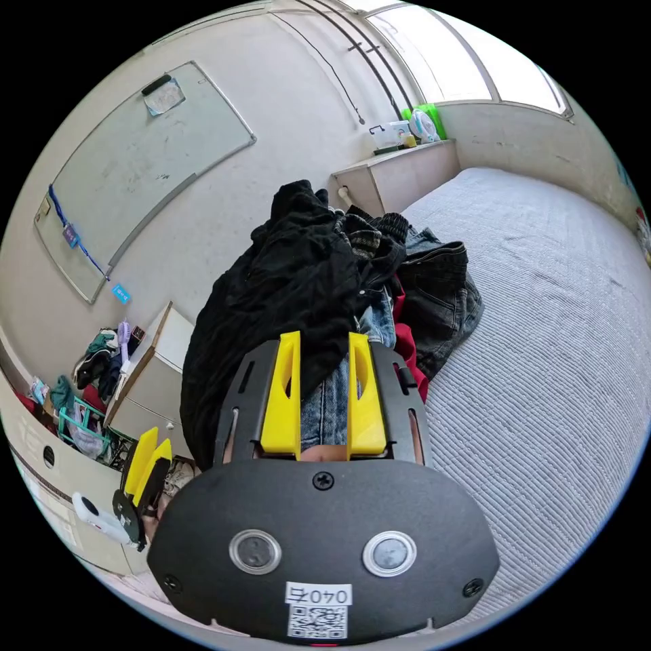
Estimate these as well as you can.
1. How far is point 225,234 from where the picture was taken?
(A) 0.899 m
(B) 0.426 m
A
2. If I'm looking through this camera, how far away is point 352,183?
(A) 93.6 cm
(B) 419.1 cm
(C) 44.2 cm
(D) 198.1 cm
A
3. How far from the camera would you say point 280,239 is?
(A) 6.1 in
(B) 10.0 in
B
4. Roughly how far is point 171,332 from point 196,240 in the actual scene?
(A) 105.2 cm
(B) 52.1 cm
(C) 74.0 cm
B
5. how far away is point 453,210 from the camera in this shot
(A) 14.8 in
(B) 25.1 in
B
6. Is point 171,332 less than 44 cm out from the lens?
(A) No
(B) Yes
A
